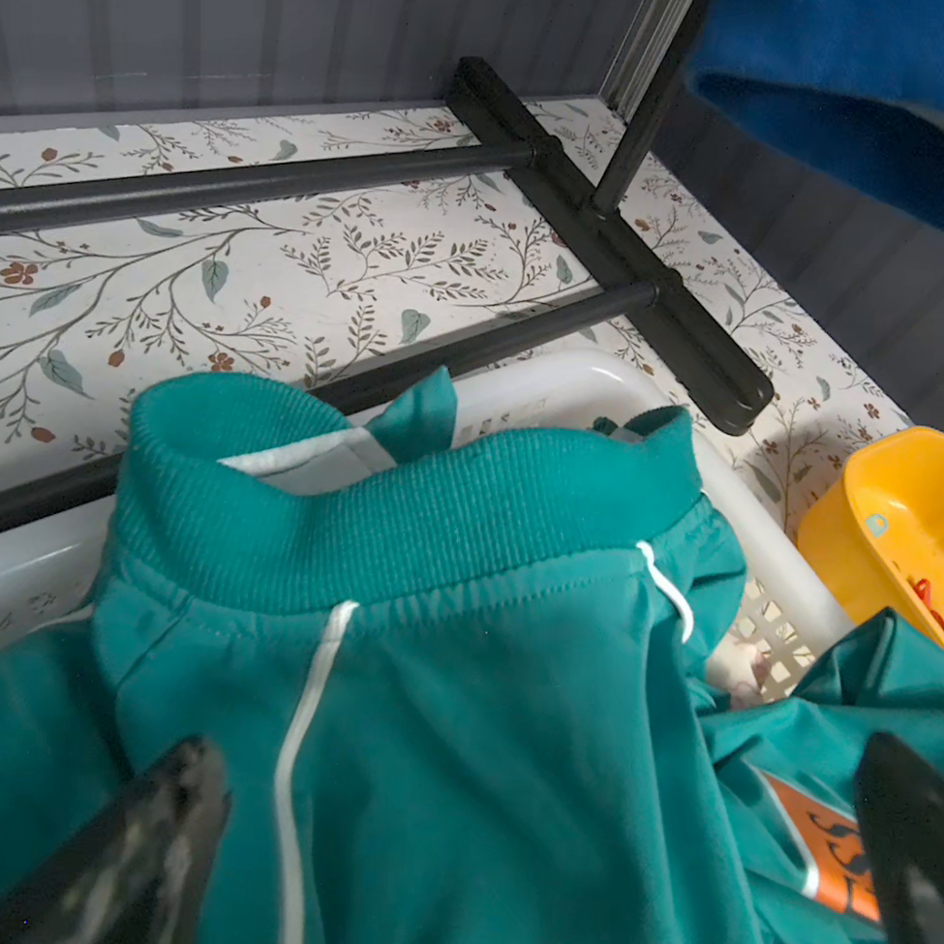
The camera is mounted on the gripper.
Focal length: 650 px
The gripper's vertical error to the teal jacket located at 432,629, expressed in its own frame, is 3.0 cm down.
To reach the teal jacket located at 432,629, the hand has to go left.
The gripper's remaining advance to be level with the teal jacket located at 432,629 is 5.4 cm.
